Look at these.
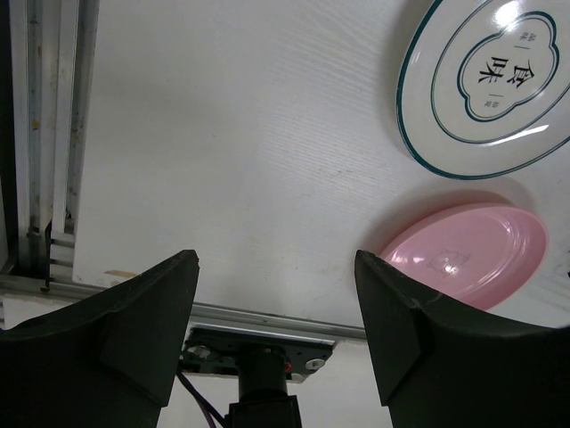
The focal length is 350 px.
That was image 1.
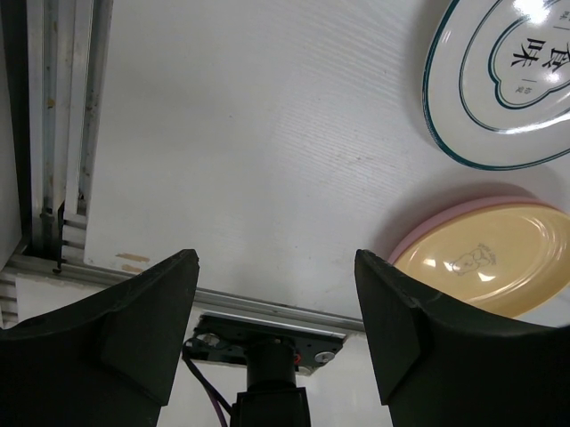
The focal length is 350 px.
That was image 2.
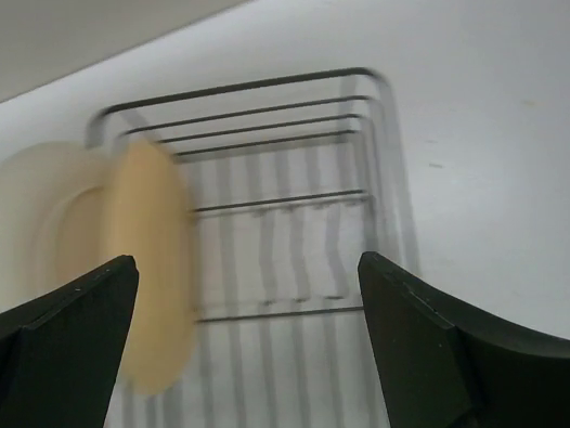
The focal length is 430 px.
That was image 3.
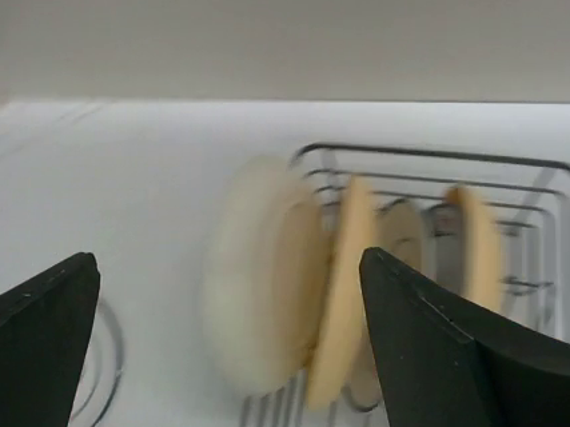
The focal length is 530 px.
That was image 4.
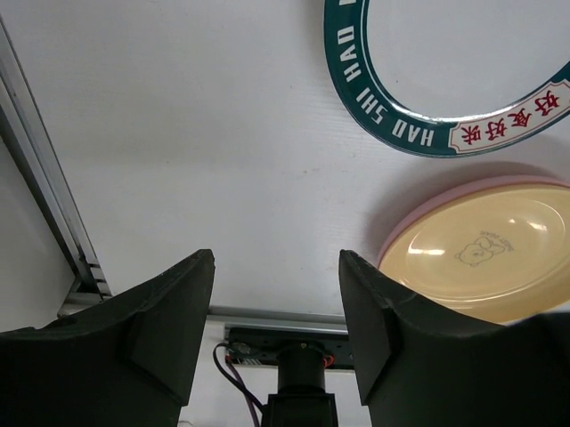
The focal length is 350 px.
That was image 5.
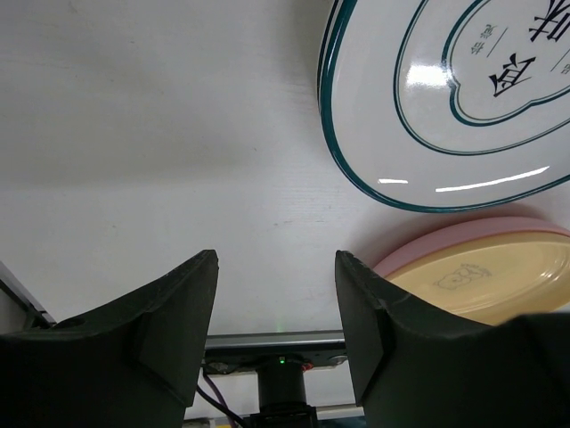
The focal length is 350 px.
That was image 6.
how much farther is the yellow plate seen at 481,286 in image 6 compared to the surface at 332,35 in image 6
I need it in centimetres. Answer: 21.0 cm
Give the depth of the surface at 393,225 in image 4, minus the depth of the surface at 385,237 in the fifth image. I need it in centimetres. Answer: 11.0 cm
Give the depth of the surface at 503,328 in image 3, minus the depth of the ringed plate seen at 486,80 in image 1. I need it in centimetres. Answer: -17.6 cm
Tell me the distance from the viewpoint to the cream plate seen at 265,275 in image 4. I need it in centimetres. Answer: 37.1 cm
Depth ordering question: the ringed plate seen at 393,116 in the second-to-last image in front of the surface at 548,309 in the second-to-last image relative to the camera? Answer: yes
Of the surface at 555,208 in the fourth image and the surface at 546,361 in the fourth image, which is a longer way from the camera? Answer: the surface at 555,208 in the fourth image
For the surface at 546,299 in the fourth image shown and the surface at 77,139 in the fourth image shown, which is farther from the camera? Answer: the surface at 77,139 in the fourth image shown
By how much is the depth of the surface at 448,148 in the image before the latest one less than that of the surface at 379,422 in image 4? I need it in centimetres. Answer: 25.9 cm
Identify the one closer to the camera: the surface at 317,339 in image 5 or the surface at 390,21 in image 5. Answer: the surface at 390,21 in image 5
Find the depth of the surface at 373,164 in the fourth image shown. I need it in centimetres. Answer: 60.7 cm
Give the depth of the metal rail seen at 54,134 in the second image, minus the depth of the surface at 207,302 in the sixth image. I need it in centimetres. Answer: 17.3 cm
